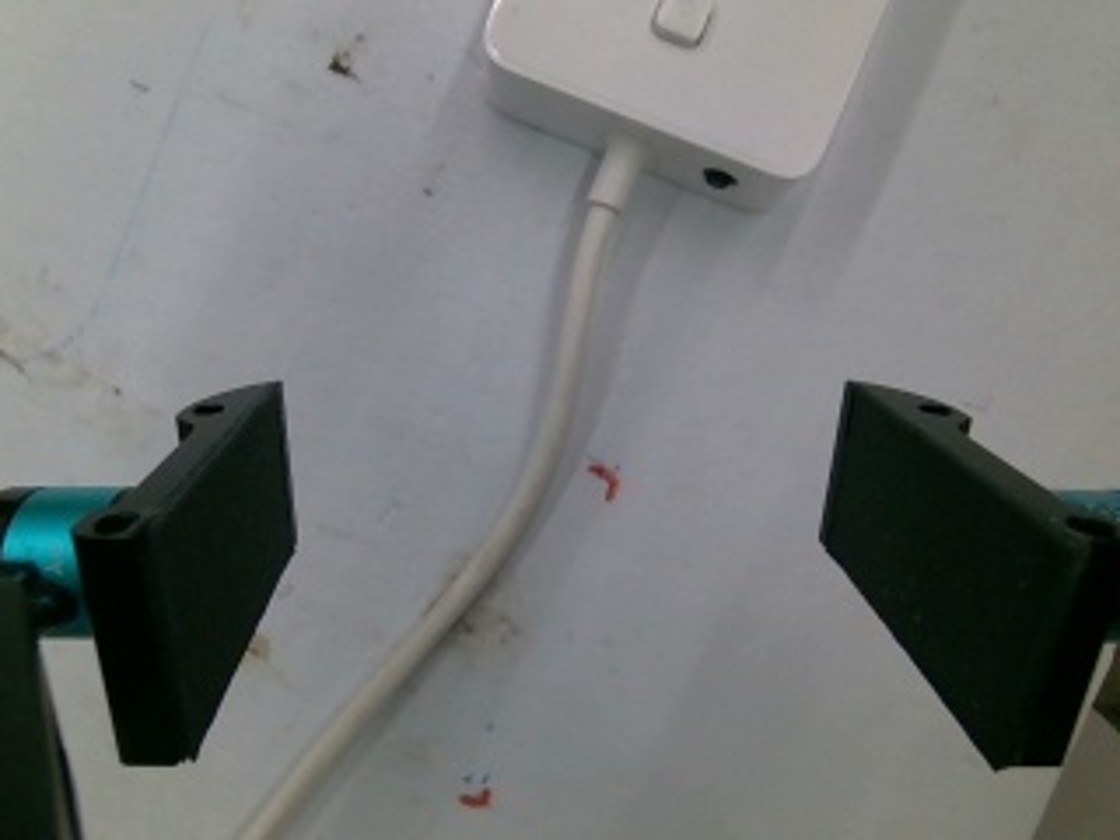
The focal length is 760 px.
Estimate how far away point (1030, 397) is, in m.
0.20
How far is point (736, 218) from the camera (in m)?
0.21
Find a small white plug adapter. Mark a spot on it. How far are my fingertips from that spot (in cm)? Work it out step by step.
Where the fingertips would meet: at (558, 470), depth ≈ 11.4 cm
Small white plug adapter: at (719, 78), depth ≈ 17.7 cm
Ahead = object depth - fingertip depth = 17.7 - 11.4 = 6.3 cm
Right of the fingertips ≈ 4.3 cm
Down from the fingertips ≈ -8.7 cm
Straight-line distance = √(ahead² + right² + down²) = √(6.3² + 4.3² + (-8.7)²) = 11.6 cm
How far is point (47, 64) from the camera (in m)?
0.21
